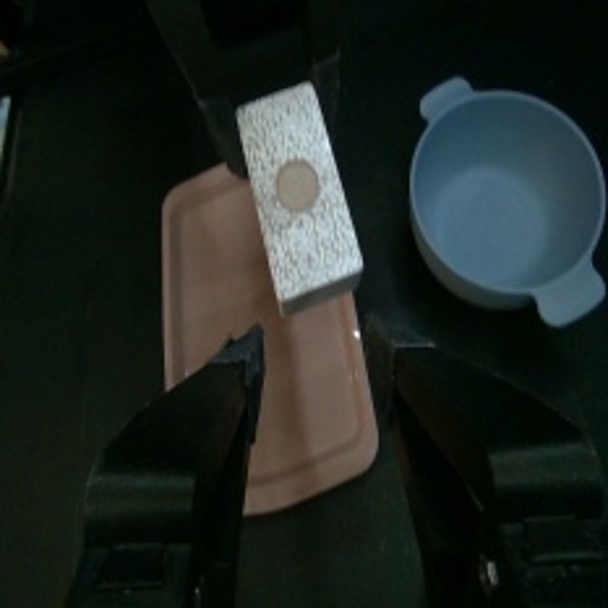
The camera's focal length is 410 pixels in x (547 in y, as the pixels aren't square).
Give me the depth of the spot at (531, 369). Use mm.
290 millimeters
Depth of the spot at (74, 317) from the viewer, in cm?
37.4 centimeters
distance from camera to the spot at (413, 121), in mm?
377 millimeters
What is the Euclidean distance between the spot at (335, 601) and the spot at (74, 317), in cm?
29.0 centimeters
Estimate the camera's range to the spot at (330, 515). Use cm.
28.1 centimeters
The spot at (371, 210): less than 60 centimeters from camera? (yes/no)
yes
